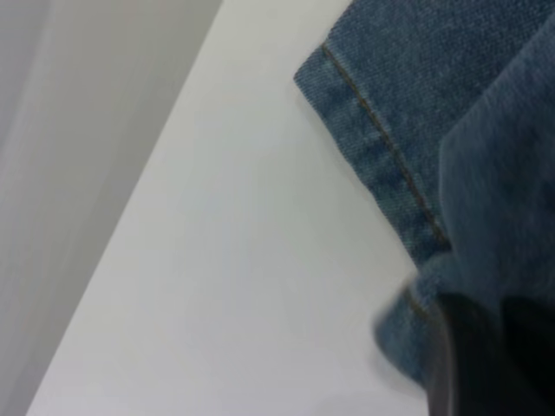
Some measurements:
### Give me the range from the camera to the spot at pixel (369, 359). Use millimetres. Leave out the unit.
194

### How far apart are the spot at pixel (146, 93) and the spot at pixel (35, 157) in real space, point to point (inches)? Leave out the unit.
3.5

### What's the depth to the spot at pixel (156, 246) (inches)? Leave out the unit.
9.8

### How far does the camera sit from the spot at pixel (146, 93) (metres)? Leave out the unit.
0.249

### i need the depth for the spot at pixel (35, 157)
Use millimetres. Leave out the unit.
295

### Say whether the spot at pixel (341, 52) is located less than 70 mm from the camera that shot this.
nope

